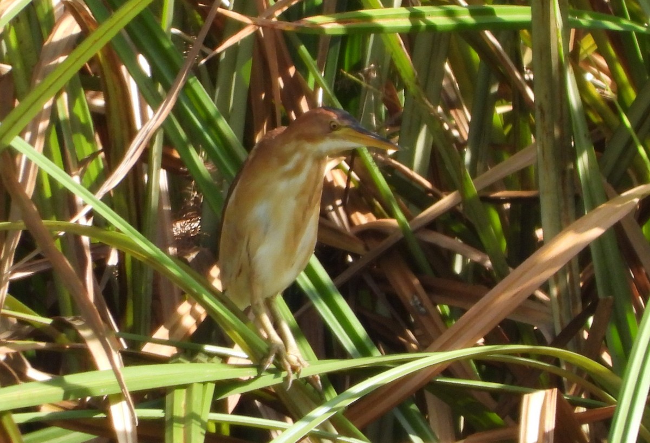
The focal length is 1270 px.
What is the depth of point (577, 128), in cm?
92.0
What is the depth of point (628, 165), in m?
0.98
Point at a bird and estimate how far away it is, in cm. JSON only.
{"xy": [280, 218], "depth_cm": 100.0}
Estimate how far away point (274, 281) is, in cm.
99.3
